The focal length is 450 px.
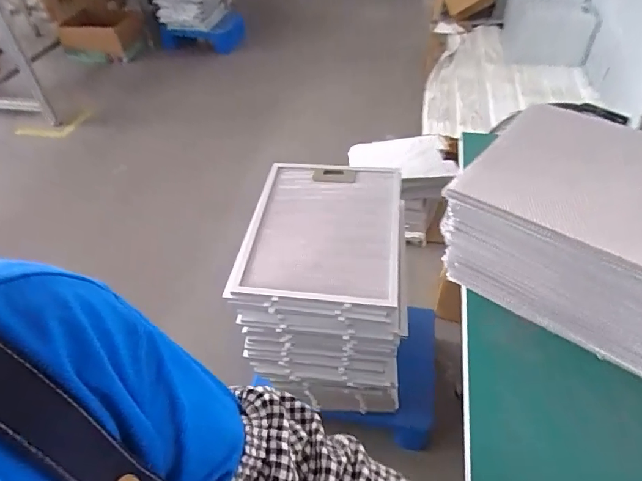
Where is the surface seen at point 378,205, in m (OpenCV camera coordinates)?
(0.113, -0.068, 0.888)

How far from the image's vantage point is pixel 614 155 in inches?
20.06

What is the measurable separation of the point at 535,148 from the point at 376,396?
63.4 centimetres

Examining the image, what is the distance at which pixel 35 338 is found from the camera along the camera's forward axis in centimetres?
20.7

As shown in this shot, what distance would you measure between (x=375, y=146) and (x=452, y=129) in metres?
0.749

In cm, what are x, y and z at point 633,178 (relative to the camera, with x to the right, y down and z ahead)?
(35.0, -7.0, 50.7)

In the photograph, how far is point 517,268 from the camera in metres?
0.516

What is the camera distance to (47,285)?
0.229 m

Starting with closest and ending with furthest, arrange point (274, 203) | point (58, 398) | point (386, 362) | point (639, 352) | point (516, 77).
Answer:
1. point (58, 398)
2. point (639, 352)
3. point (386, 362)
4. point (274, 203)
5. point (516, 77)

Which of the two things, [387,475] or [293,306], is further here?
[293,306]

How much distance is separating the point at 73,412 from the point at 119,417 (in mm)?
24

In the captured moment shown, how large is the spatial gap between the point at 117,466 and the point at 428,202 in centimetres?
154.7

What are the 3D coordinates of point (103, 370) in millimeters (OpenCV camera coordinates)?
(-110, 66, 229)

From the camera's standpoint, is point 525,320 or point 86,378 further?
point 525,320

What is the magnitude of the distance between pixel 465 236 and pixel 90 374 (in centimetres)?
44.9

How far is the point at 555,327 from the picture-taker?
1.734 ft

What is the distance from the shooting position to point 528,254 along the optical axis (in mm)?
496

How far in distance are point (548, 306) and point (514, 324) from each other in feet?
0.177

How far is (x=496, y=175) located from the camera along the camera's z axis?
54.4 centimetres

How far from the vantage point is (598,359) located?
51.0 cm

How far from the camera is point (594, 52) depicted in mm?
2194

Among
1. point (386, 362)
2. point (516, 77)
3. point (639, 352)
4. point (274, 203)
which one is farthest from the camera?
point (516, 77)

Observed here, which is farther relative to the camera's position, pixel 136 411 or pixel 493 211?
pixel 493 211
